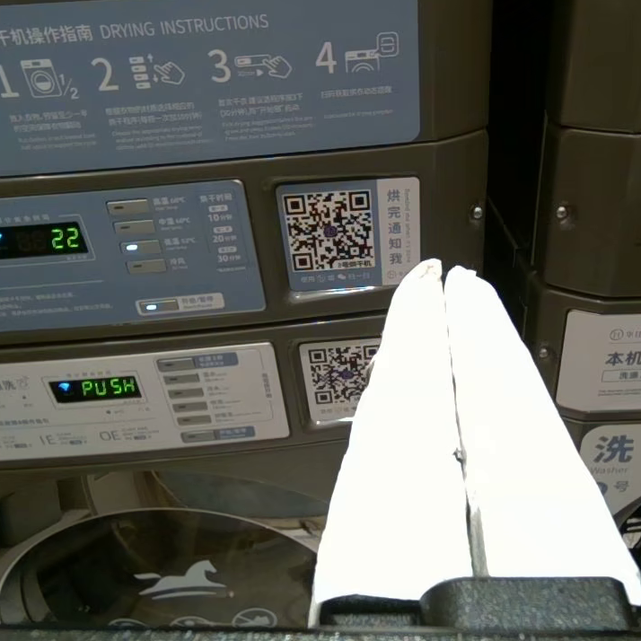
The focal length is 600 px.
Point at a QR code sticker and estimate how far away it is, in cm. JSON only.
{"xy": [330, 235], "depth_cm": 43.1}
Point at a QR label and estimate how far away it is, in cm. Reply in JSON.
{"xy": [335, 361], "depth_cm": 49.6}
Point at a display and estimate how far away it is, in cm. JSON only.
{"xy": [12, 242], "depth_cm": 41.1}
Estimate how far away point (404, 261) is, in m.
0.450
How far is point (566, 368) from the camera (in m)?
0.521
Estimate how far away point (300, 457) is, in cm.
55.3
